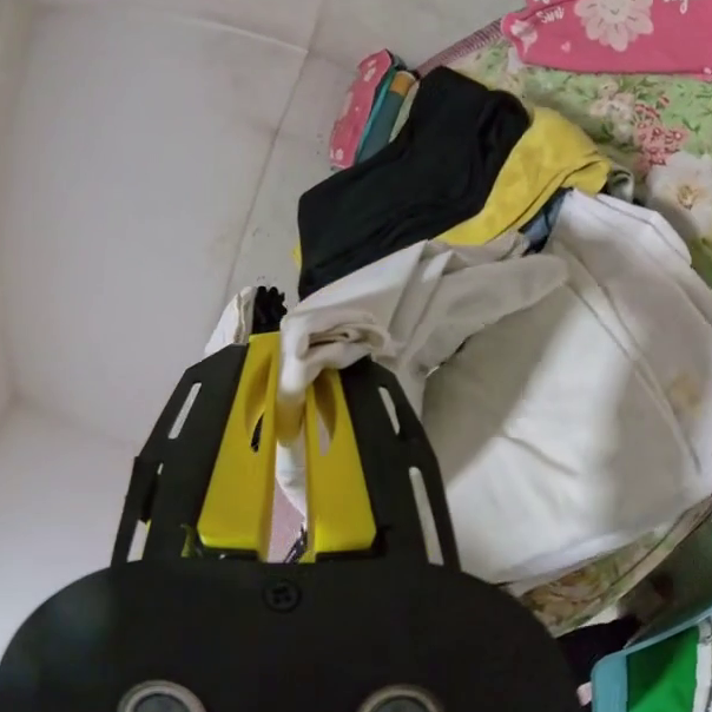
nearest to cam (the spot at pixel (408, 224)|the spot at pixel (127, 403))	the spot at pixel (408, 224)
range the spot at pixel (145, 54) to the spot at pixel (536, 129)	188 cm
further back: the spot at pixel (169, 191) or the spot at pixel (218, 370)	the spot at pixel (169, 191)
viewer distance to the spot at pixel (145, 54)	96 cm
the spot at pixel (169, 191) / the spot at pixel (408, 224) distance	160 cm
